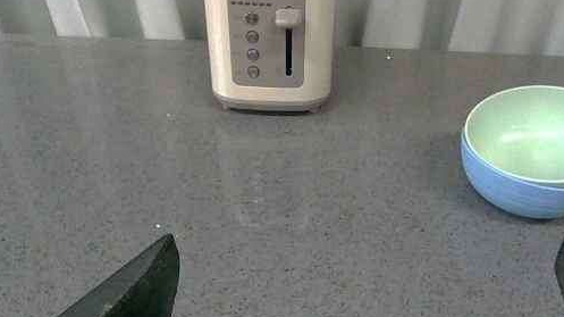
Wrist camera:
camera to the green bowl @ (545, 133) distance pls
Its depth is about 457 millimeters.

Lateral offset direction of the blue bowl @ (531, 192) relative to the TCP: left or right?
That's right.

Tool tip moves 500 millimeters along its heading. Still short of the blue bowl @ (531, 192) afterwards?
no

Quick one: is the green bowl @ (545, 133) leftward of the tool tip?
no

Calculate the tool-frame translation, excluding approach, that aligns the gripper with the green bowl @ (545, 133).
You'd move 219 millimeters right and 139 millimeters down.

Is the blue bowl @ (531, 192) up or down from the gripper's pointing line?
The gripper should go down.

